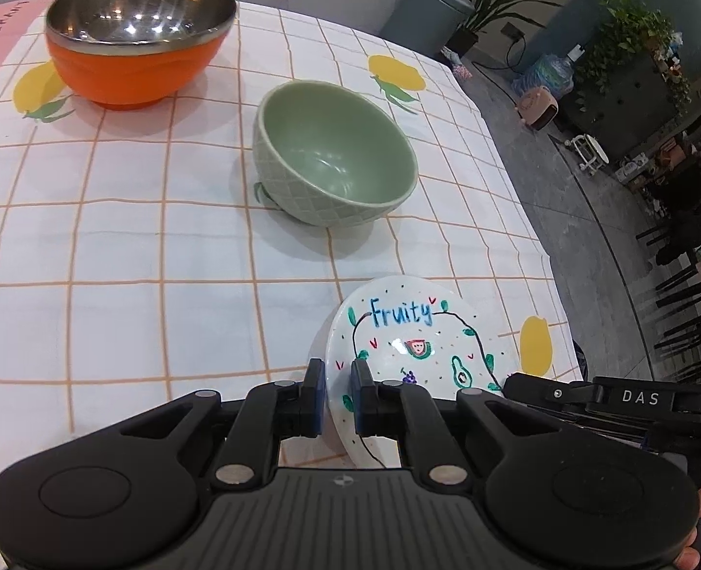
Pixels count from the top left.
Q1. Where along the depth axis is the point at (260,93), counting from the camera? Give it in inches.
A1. 10.1

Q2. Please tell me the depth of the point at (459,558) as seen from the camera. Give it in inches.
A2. 1.6

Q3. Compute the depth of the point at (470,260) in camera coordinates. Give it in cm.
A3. 28.8

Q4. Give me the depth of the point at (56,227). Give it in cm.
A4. 14.7

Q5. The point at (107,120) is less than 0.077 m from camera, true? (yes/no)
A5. no

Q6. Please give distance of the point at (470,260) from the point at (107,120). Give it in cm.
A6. 29.5

